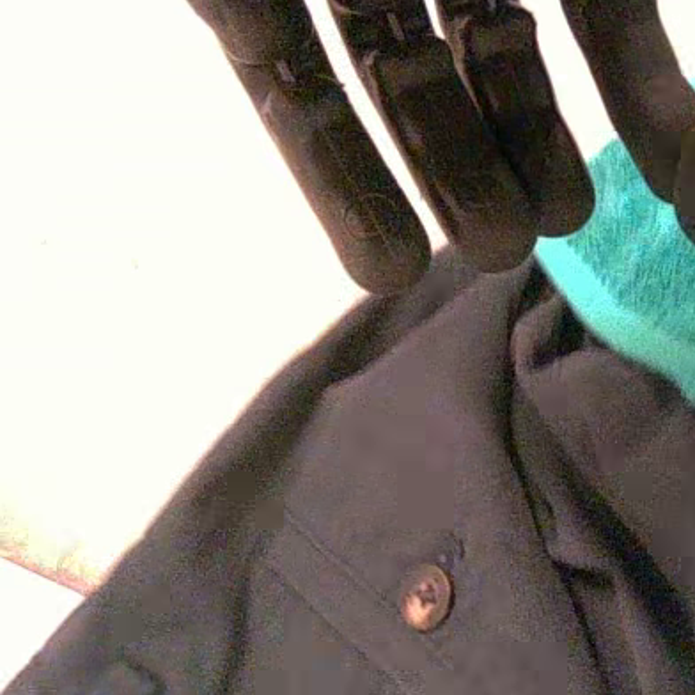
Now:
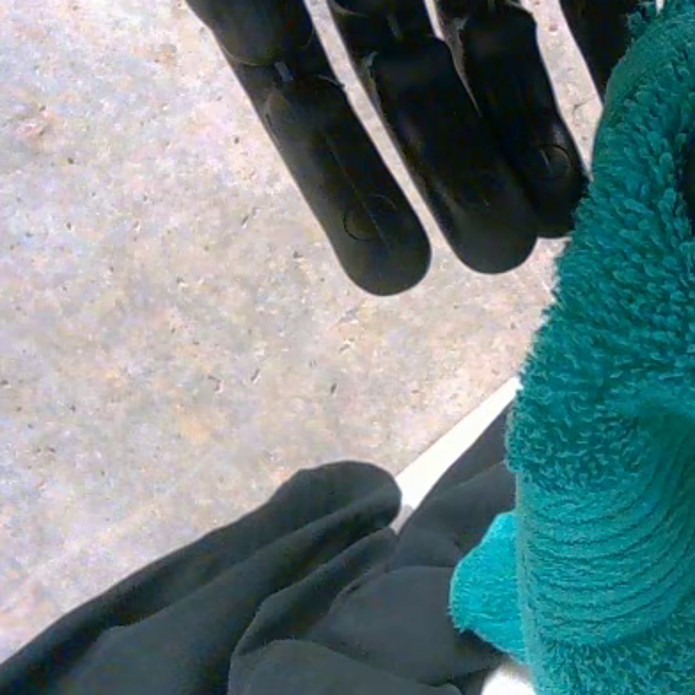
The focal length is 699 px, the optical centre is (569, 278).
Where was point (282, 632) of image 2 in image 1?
[558, 345]
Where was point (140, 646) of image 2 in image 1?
[389, 387]
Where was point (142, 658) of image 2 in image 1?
[399, 399]
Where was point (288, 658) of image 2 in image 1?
[599, 353]
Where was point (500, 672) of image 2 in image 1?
out of view
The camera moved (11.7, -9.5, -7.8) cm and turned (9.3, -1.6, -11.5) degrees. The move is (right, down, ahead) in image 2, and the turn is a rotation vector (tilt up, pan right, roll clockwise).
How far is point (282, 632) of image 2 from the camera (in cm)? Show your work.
Match in image 1: (558, 345)
Lens distortion: small
Without the rotation = (558, 345) rotated by (-9.3, 1.6, 11.5) degrees = (552, 460)
Parallax in x = 552 - 282 = 270 px
Pixels from centre = 552 - 569 = -17 px
Depth = (focal length * move right - pixels from centre * move ahead) / parallax = (699 * 11.7 - (-17) * (-7.8)) / 270 = (8178.3 - 132.6) / 270 = 8045.7 / 270 = 29.8 cm
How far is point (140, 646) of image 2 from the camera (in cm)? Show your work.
Match in image 1: (389, 387)
Lens distortion: small
Without the rotation = (389, 387) rotated by (-9.3, 1.6, 11.5) degrees = (374, 467)
Parallax in x = 374 - 140 = 234 px
Pixels from centre = 374 - 569 = -195 px
Depth = (focal length * move right - pixels from centre * move ahead) / parallax = (699 * 11.7 - (-195) * (-7.8)) / 234 = (8178.3 - 1521) / 234 = 6657.3 / 234 = 28.4 cm
